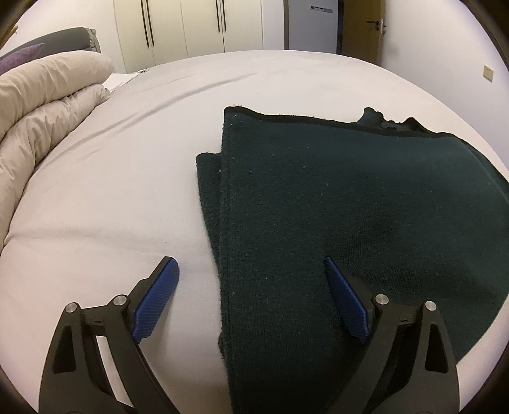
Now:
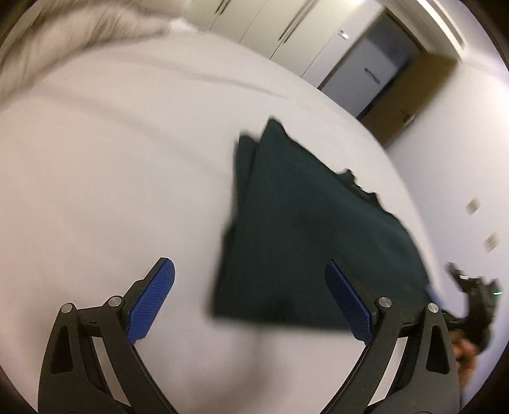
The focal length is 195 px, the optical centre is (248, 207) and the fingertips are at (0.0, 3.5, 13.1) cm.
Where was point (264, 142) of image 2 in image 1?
[226, 145]
